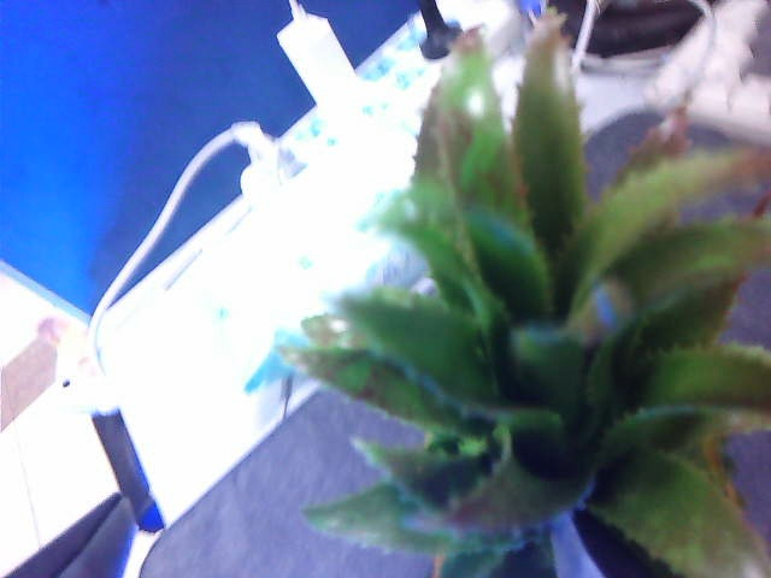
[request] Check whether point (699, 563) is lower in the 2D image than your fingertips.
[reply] Yes.
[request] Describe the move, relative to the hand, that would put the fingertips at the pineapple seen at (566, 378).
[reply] 38 millimetres to the right, 20 millimetres up, 9 millimetres forward.
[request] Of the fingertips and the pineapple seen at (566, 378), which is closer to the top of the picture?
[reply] The pineapple seen at (566, 378).
